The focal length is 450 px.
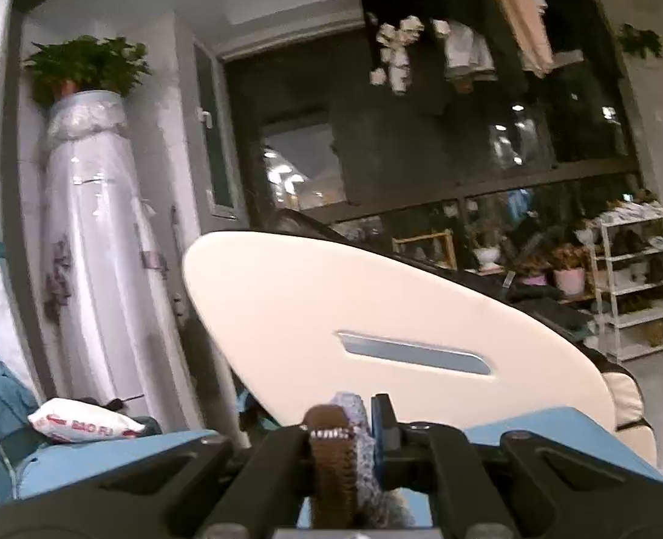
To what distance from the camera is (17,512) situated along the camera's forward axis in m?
0.051

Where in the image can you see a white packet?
(85, 423)

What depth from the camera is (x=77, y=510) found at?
0.056 m

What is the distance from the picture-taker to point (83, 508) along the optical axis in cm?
5.6

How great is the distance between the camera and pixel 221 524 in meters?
0.059

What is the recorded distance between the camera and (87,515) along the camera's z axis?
55 mm

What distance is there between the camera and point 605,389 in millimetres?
989

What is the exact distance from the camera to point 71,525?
5.2cm

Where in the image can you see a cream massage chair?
(352,310)

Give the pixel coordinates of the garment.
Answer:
(334, 468)
